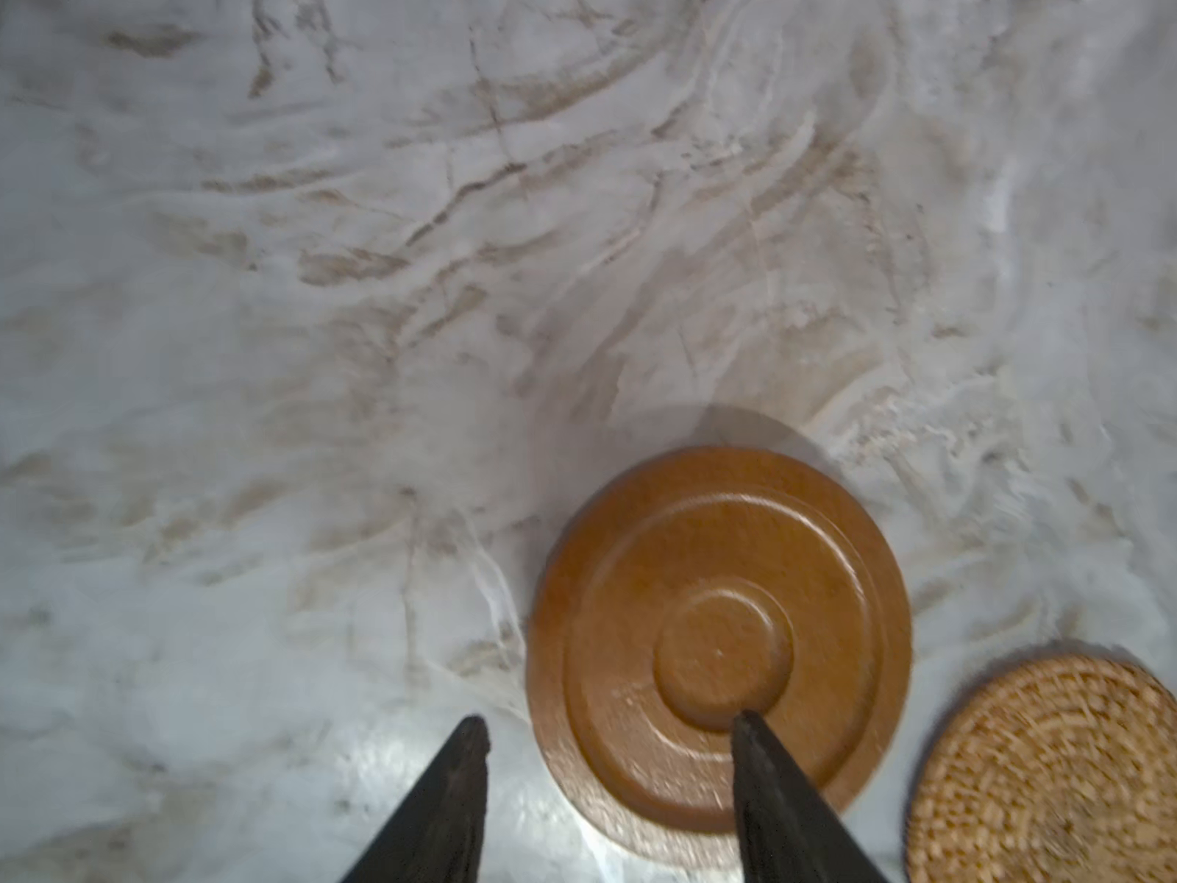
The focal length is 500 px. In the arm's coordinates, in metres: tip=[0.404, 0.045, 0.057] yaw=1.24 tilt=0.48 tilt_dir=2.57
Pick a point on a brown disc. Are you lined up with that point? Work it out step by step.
Brown disc: pixel (722, 593)
Spot straight below the gripper: (584, 669)
Offset right in the image: about 0.038 m
Offset up in the image: about 0.017 m
Image right, in the arm's axes = (cos(yaw), sin(yaw)) = (cos(1.24), sin(1.24)) = (0.325, 0.946)
Image up, in the arm's axes = (-sin(yaw), cos(yaw)) = (-0.946, 0.325)
Move = offset right * image right + offset up * image up = 0.038 * (0.325, 0.946) + 0.017 * (-0.946, 0.325) = (-0.004, 0.041) m
Goal = tip + move = (0.404, 0.045) + (-0.004, 0.041) = (0.400, 0.086) m
Length of the move = sqrt((-0.004)^2 + 0.041^2) = 0.041 m
Lined up (within 0.02 m)? 0.041 >= 0.02, so no
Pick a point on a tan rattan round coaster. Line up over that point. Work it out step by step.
Tan rattan round coaster: pixel (1060, 792)
Spot straight below the gripper: (584, 669)
Offset right in the image: about 0.152 m
Offset up in the image: about -0.046 m
Image right, in the arm's axes = (cos(yaw), sin(yaw)) = (cos(1.24), sin(1.24)) = (0.325, 0.946)
Image up, in the arm's axes = (-sin(yaw), cos(yaw)) = (-0.946, 0.325)
Move = offset right * image right + offset up * image up = 0.152 * (0.325, 0.946) + (-0.046) * (-0.946, 0.325) = (0.093, 0.129) m
Goal = tip + move = (0.404, 0.045) + (0.093, 0.129) = (0.497, 0.174) m
Length of the move = sqrt(0.093^2 + 0.129^2) = 0.159 m
Lined up to begin with (within 0.02 m)? 0.159 >= 0.02, so no
